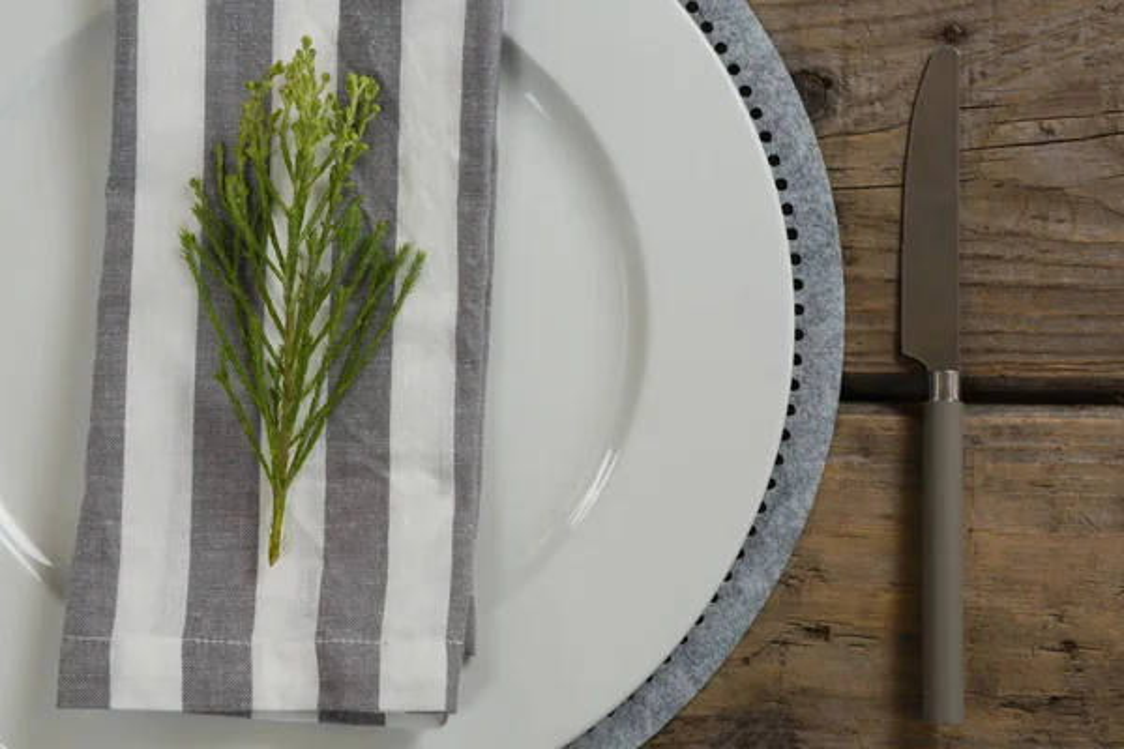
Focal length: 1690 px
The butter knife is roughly 1.6 cm across.
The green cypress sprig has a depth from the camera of 52.8 cm.
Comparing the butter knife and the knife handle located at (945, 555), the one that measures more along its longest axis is the butter knife.
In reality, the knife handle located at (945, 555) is 1.1 cm wide.
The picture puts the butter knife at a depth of 56.8 cm.
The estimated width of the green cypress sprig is 7.5 cm.
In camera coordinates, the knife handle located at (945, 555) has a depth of 56.4 cm.
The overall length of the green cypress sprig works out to 16.7 cm.
